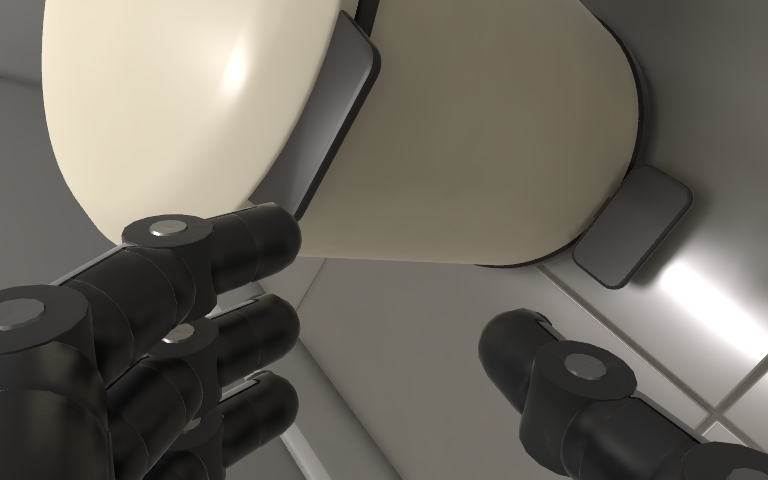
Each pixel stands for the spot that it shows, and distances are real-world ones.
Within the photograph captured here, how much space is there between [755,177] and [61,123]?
452mm

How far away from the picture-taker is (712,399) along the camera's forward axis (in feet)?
1.364

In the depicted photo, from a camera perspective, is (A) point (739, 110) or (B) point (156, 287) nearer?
(B) point (156, 287)

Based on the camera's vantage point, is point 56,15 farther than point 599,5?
No

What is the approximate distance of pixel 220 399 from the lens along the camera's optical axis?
0.427 ft

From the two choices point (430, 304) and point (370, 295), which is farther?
point (370, 295)

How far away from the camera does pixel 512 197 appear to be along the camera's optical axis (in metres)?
0.339

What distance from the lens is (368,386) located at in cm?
63.5

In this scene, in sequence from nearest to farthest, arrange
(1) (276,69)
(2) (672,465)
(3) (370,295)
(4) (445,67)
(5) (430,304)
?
(2) (672,465) < (1) (276,69) < (4) (445,67) < (5) (430,304) < (3) (370,295)

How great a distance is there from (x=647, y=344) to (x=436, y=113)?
310 mm

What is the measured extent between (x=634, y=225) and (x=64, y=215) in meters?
0.659

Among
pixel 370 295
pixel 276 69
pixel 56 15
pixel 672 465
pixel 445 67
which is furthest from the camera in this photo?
pixel 370 295

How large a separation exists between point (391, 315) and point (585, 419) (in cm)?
52.3

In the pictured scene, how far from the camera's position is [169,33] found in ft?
0.669

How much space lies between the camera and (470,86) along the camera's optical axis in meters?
0.255

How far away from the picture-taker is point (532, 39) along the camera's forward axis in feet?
0.950

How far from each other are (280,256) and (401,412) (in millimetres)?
522

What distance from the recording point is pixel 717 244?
0.420 meters

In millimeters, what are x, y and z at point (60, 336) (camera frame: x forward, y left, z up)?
(69, 41, -12)

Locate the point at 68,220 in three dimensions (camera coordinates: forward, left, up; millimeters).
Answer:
(697, 398, 25)

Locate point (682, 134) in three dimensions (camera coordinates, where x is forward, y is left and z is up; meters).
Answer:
(0.439, -0.237, 0.084)

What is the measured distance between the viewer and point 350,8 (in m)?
0.188

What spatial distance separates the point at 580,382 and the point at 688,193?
347 mm
